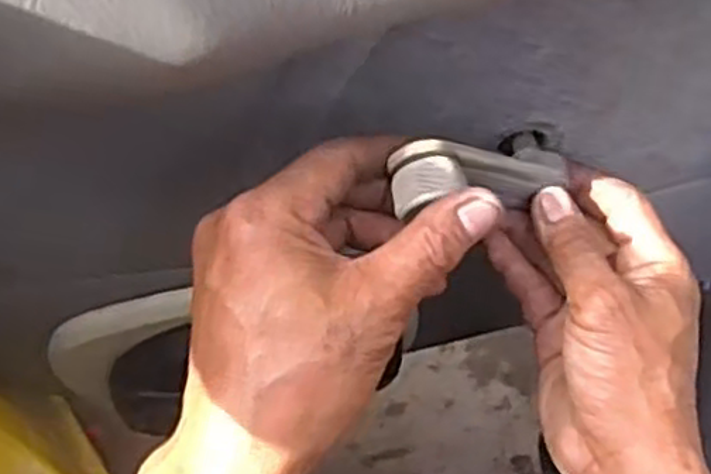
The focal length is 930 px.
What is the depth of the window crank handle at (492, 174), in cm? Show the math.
Opposite edges: (389, 181), (566, 166)
True size ~ 7.4 cm
Size in the image = sqrt((566 - 389)**2 + (181 - 166)**2) = 178 px
Depth = focal length * true size / size in the image = 930 * 7.4 / 178 = 38.7 cm
